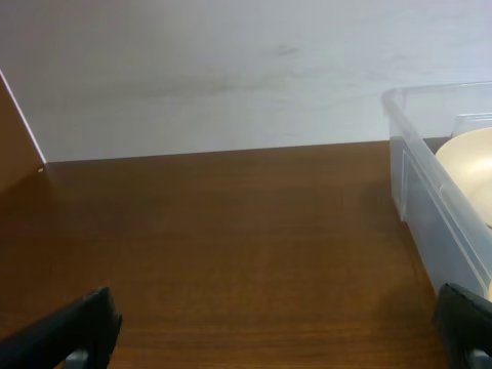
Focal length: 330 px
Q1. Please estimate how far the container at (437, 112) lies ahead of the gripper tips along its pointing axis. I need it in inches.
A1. Approx. 12.7 in

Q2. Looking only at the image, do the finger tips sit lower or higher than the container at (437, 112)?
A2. Lower

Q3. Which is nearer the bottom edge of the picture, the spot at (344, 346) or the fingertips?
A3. The spot at (344, 346)

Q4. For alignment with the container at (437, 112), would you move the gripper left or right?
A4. Right

